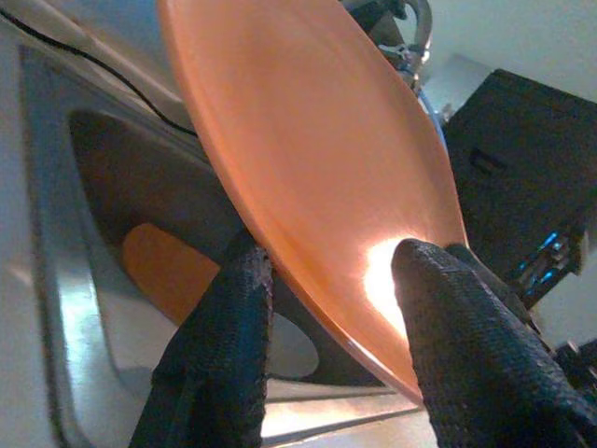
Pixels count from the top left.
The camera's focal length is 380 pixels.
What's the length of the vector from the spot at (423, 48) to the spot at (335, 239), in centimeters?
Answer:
35.0 centimeters
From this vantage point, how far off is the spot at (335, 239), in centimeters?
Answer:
14.3 centimeters
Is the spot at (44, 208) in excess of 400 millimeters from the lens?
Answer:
no
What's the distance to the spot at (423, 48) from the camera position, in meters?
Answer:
0.406 meters
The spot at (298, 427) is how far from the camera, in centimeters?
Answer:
21.7 centimeters
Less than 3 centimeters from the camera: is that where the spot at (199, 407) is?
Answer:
no
